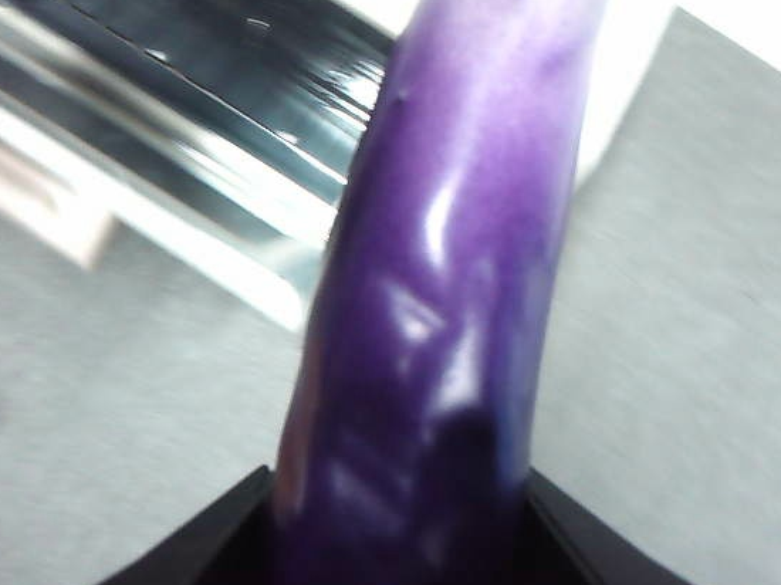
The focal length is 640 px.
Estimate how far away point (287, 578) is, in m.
0.09
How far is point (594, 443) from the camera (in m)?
0.43
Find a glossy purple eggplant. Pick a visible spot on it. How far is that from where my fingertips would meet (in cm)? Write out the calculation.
Where the fingertips would meet: at (392, 484), depth ≈ 12.3 cm
Glossy purple eggplant: at (402, 470), depth ≈ 8.2 cm
Forward = object depth - fingertip depth = 8.2 - 12.3 = -4.1 cm
Right of the fingertips ≈ 0.1 cm
Down from the fingertips ≈ -1.2 cm
Total distance = √(forward² + right² + down²) = √((-4.1)² + 0.1² + (-1.2)²) = 4.3 cm
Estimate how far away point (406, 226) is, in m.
0.09
